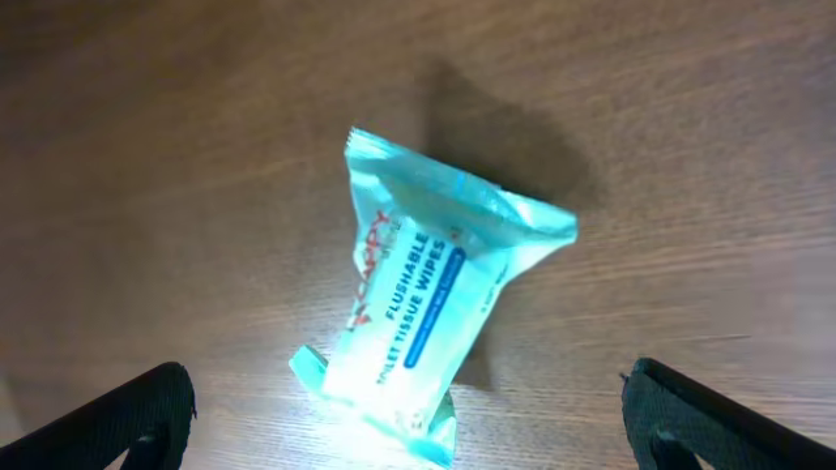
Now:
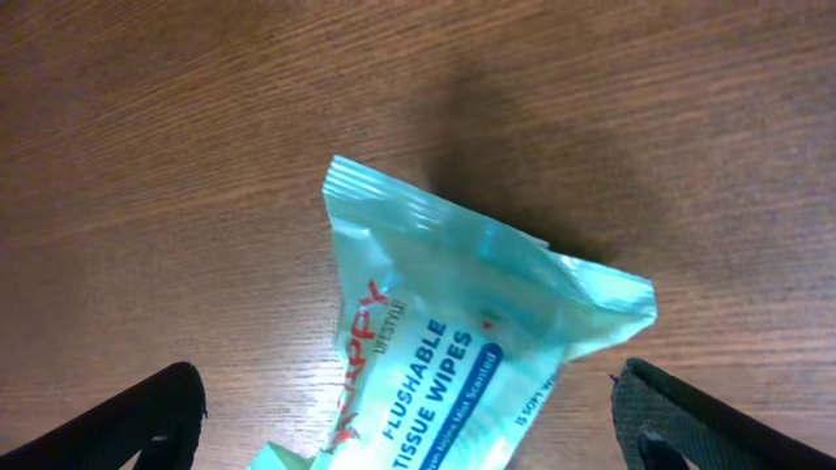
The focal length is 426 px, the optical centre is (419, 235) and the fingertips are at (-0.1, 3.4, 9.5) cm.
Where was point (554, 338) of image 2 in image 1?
[501, 247]
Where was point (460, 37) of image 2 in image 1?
[440, 45]
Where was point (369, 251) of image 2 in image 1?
[377, 191]
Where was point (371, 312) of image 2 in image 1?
[379, 229]
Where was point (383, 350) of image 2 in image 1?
[387, 255]
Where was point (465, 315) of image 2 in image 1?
[440, 230]
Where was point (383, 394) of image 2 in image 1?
[387, 287]
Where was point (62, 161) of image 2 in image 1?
[137, 148]
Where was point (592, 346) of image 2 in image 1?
[529, 258]
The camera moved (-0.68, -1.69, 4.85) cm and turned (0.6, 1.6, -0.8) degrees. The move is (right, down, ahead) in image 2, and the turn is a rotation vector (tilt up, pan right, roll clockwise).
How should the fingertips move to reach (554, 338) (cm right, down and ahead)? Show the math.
Same point in image 1: (501, 247)
Lens distortion: small
Corrected for the turn = (501, 247) rotated by (-0.6, -1.6, 0.8) degrees = (489, 252)
Disparity in y = 252 - 338 = -86 px
Pixels from centre = 252 - 235 = 17 px
Depth = (focal length * move down - pixels from centre * move ahead) / disparity = (426 * (-1.69) - 17 * 4.85) / (-86) = (-719.94 - 82.45) / (-86) = -802.39 / (-86) = 9.3 cm
Right of the camera = (x - centre x) * depth / focal length = (554 - 419) * 9.3 / 426 = 2.9 cm
Down from the camera = (y - centre y) * depth / focal length = (338 - 235) * 9.3 / 426 = 2.2 cm
From the fingertips = (right, down, depth) - fingertips = (2.9, 2.2, 9.3) - (-0.1, 3.4, 9.5) = (3.0, -1.2, -0.2) cm
Between the fingers? maybe
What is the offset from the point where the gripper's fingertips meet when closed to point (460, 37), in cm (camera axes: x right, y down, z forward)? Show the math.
Same point in image 1: (440, 45)
Lens distortion: small
Corrected for the turn = (440, 45) rotated by (-0.6, -1.6, 0.8) degrees = (431, 51)
Disparity in x = 431 - 460 = -29 px
Pixels from centre = 431 - 419 = 12 px
Depth = (focal length * move right - pixels from centre * move ahead) / disparity = (426 * (-0.68) - 12 * 4.85) / (-29) = (-289.68 - 58.2) / (-29) = -347.88 / (-29) = 12.0 cm
Right of the camera = (x - centre x) * depth / focal length = (460 - 419) * 12.0 / 426 = 1.2 cm
Down from the camera = (y - centre y) * depth / focal length = (37 - 235) * 12.0 / 426 = -5.6 cm
From the fingertips = (right, down, depth) - fingertips = (1.2, -5.6, 12.0) - (-0.1, 3.4, 9.5) = (1.3, -9.0, 2.5) cm
Between the fingers? no
